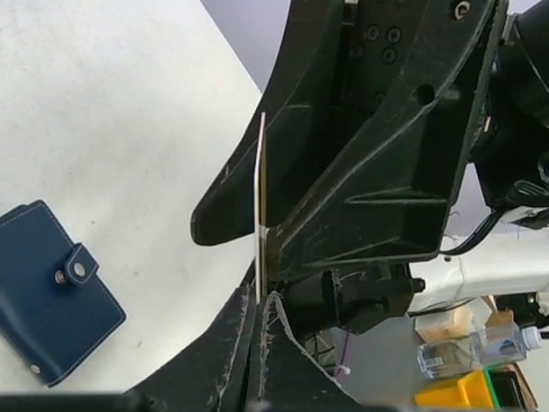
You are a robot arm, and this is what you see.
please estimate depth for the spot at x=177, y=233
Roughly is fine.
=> Approx. 0.48 m.
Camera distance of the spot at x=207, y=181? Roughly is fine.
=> Approx. 0.54 m.
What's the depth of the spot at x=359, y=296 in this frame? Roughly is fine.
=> Approx. 0.47 m.
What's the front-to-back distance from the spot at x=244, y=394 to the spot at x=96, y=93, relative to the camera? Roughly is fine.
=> Approx. 0.38 m.
